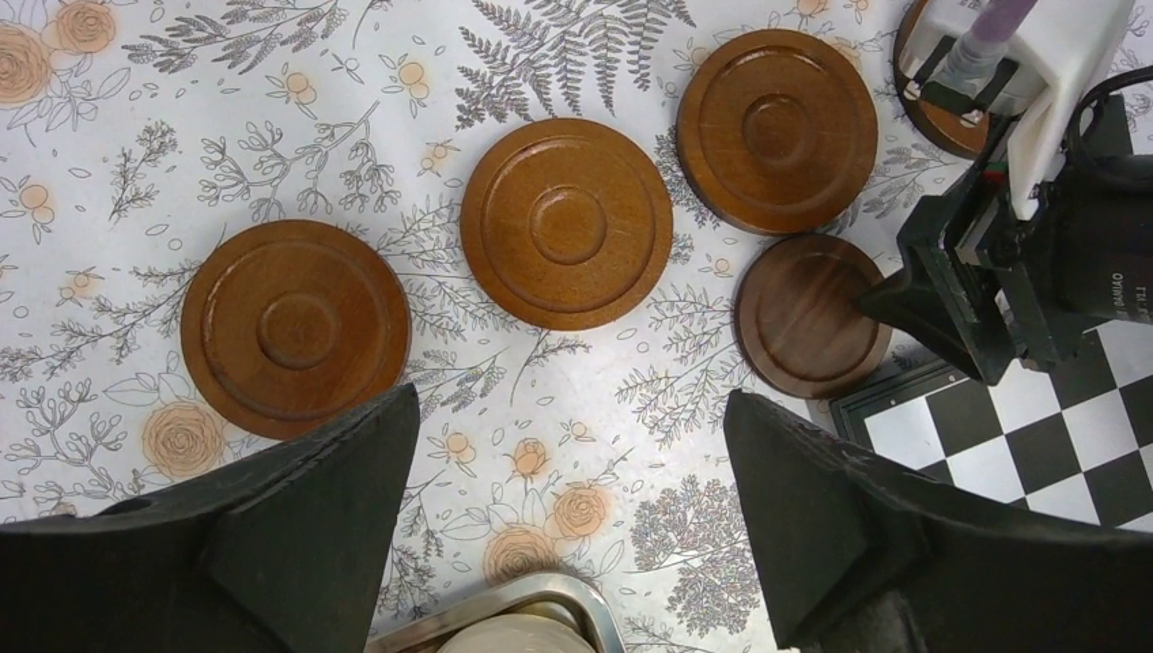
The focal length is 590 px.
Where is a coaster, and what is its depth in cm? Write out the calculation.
Position in the image: (294, 320)
Edge pixels: (192, 375), (390, 270)
Size in the image = √((390 - 192)² + (375 - 270)²) = 224 px
True size ≈ 10.9 cm
Distance = focal length · true size / size in the image = 590 · 10.9 / 224 = 28.7 cm
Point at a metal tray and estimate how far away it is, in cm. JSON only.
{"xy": [541, 588], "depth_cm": 29.8}
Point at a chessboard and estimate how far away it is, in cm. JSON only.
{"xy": [1039, 441], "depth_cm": 31.3}
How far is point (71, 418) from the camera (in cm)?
28.8
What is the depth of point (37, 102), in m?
0.287
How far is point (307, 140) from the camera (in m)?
0.298
